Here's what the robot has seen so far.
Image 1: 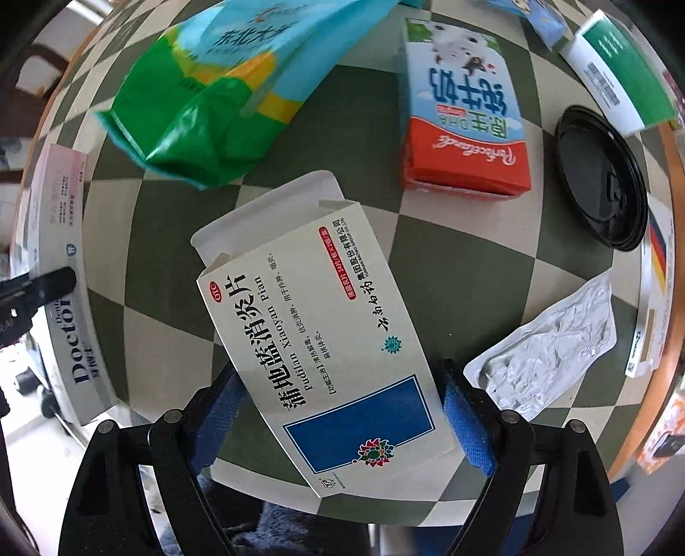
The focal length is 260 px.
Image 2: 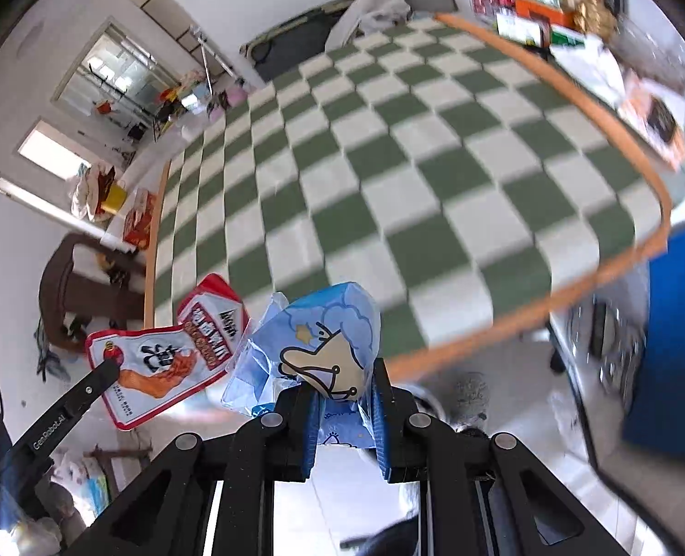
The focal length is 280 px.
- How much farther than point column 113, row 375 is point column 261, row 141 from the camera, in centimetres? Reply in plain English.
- Compared with point column 113, row 375, point column 261, row 141 is farther from the lens by 31 cm.
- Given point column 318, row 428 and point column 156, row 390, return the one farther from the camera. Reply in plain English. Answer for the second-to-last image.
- Between point column 318, row 428 and point column 156, row 390, the one lying at greater depth is point column 156, row 390.
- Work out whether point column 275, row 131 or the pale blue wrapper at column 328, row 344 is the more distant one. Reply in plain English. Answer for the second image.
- For point column 275, row 131 versus the pale blue wrapper at column 328, row 344, the deeper object is point column 275, row 131.
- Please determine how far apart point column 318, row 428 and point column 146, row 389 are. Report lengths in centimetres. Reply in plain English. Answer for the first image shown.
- The 3D distance between point column 318, row 428 and point column 146, row 389 comes to 17 cm.
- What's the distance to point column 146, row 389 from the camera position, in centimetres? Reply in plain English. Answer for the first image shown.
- The distance between the lens and point column 146, row 389 is 17 cm.
